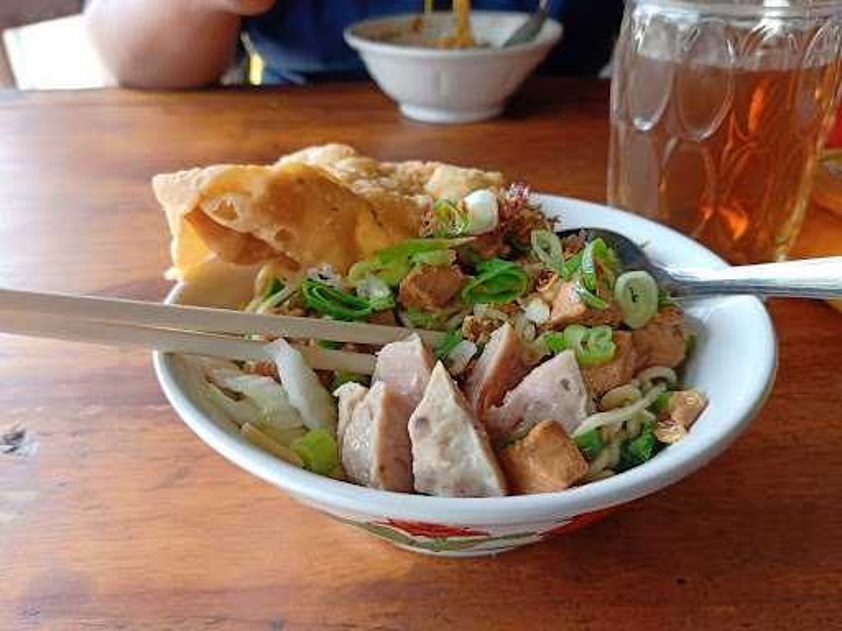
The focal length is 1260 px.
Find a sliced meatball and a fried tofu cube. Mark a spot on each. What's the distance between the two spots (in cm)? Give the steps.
Sliced meatball: pixel (451, 446), depth ~ 33.0 cm
Fried tofu cube: pixel (543, 460), depth ~ 33.1 cm
Gap in the image plane ~ 2.5 cm
Depth gap = 33.1 - 33.0 = 0.1 cm
Total distance = sqrt(gap in the image plane**2 + depth gap**2) = sqrt(2.5**2 + 0.1**2) = 2.5 cm
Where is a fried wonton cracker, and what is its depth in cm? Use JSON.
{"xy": [305, 207], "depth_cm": 40.0}
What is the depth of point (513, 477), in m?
0.34
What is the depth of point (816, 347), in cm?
45.2
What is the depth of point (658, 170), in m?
0.51
